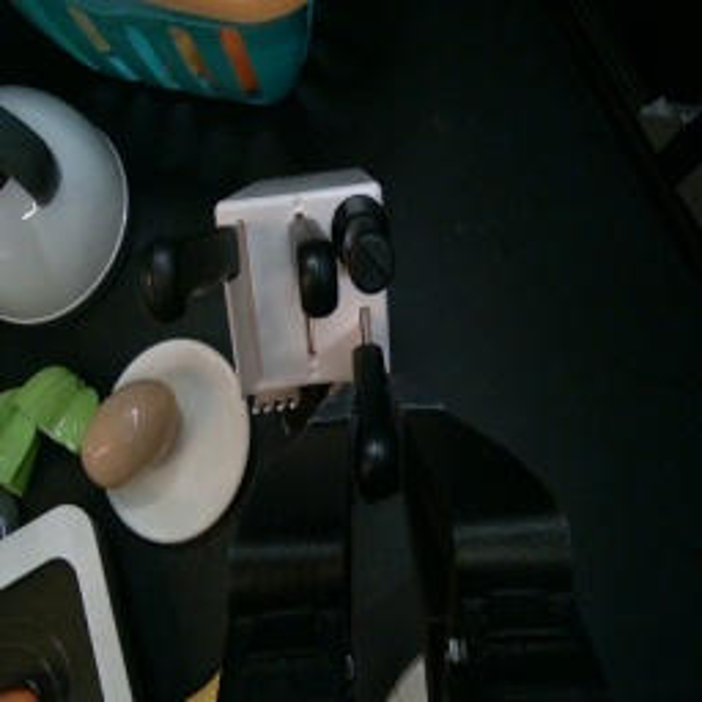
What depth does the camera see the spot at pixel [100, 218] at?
Roughly 27.3cm
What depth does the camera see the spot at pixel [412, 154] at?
Roughly 30.3cm
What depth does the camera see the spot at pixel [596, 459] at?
Roughly 26.8cm
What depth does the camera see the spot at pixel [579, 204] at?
Roughly 29.6cm
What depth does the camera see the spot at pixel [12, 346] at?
Roughly 28.0cm
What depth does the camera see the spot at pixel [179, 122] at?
Roughly 30.5cm
